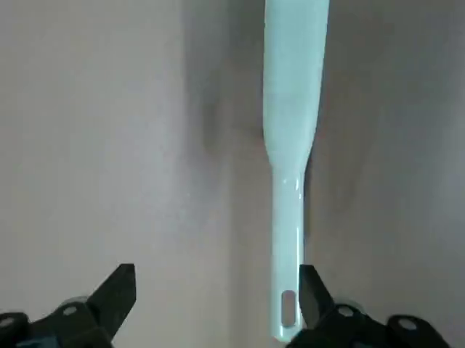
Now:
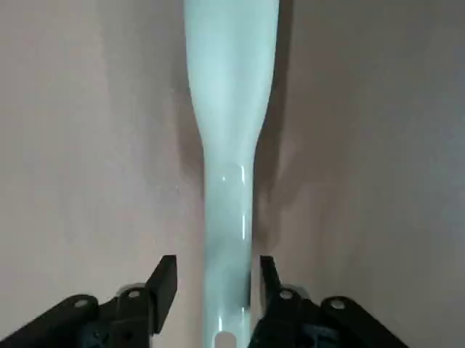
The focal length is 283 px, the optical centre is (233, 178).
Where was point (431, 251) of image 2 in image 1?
[428, 242]
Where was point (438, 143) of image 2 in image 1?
[427, 160]
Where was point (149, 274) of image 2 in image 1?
[208, 266]
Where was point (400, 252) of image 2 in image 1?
[404, 243]
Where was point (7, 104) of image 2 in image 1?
[112, 138]
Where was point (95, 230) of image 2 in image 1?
[169, 231]
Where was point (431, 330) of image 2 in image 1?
[431, 306]
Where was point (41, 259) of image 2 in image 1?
[123, 256]
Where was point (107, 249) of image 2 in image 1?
[176, 246]
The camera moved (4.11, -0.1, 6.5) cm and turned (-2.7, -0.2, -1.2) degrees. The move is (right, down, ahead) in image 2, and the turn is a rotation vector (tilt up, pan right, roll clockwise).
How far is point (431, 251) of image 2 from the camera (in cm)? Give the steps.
In image 1: (428, 242)
Lens distortion: small
Corrected for the turn = (428, 242) rotated by (2.7, 0.2, 1.2) degrees = (426, 232)
Parallax in y = 232 - 251 = -19 px
Pixels from centre = 232 - 178 = 54 px
Depth = (focal length · move down - pixels from centre · move ahead) / parallax = (283 · (-0.1) - 54 · 6.5) / (-19) = (-28.3 - 351) / (-19) = -379.3 / (-19) = 20.0 cm
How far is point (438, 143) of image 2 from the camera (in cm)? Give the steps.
In image 1: (427, 160)
Lens distortion: small
Corrected for the turn = (427, 160) rotated by (2.7, 0.2, 1.2) degrees = (430, 151)
Parallax in x = 430 - 438 = -8 px, too small to triangulate
Depth ≈ 17.4 cm
